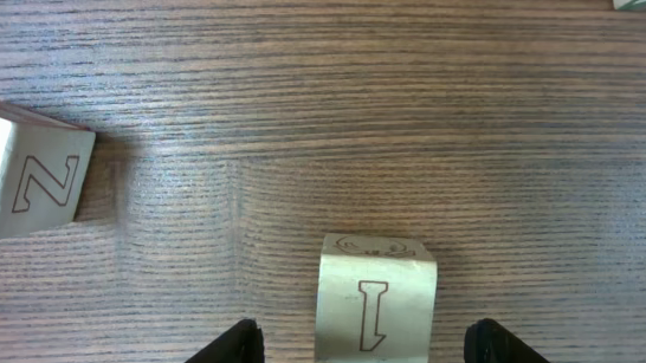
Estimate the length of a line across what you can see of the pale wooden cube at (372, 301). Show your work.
True size ~ 3.0 cm
Opposite edges: (317, 298), (433, 306)
Size in the image = sqrt((433 - 317)**2 + (306 - 298)**2) = 116 px
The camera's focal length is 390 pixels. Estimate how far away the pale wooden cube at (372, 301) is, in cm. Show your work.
Depth = focal length * true size / size in the image = 390 * 3.0 / 116 = 10.1 cm
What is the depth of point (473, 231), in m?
0.130
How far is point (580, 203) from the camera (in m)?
0.131
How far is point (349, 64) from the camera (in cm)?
12.3
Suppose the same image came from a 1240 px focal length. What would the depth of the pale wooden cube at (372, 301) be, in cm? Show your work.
Depth = focal length * true size / size in the image = 1240 * 3.0 / 116 = 32.1 cm
